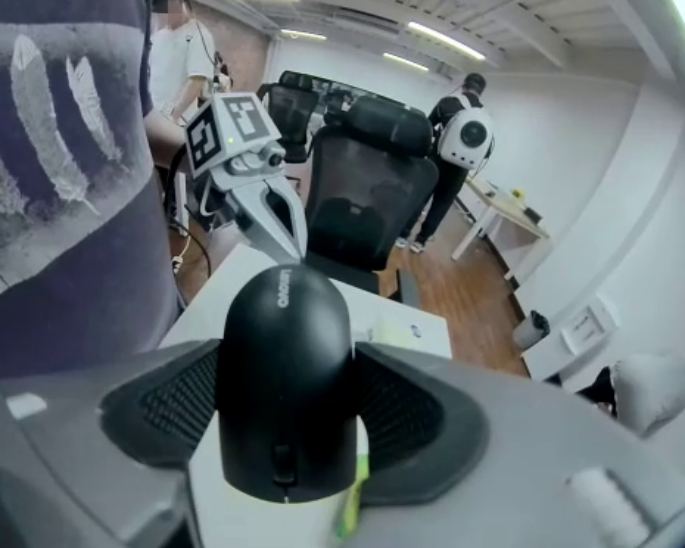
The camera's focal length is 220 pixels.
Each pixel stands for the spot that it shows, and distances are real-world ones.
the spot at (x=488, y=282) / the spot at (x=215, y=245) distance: 111.4in
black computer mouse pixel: (x=283, y=374)
